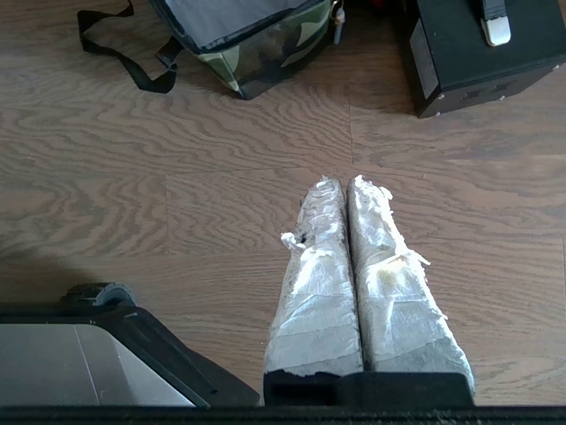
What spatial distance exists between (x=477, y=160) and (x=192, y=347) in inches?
21.05

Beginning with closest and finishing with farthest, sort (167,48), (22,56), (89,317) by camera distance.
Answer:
(89,317)
(167,48)
(22,56)

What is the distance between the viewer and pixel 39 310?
1.293ft

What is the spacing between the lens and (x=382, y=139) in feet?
1.928

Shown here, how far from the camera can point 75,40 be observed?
25.80 inches

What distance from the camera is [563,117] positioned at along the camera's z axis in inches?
21.83

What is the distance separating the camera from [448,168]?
573mm

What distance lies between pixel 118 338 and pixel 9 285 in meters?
0.409

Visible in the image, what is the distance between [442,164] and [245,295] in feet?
1.214

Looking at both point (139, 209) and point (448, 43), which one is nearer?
point (448, 43)

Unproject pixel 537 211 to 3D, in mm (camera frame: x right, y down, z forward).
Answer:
(391, -1, 553)

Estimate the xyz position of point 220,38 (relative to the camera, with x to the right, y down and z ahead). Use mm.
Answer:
(-75, -211, 468)

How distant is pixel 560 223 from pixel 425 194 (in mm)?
210

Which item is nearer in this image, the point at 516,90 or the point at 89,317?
the point at 89,317

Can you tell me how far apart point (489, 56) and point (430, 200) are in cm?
22.0

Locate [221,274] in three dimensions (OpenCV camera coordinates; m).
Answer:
(-0.096, 0.098, 0.610)

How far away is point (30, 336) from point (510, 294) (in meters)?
0.612

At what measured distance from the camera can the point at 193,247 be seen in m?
0.618

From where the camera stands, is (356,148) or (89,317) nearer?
(89,317)

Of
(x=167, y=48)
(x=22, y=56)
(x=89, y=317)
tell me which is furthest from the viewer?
(x=22, y=56)

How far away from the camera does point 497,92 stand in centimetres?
50.7

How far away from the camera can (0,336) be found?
0.377m

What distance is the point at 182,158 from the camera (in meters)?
0.626
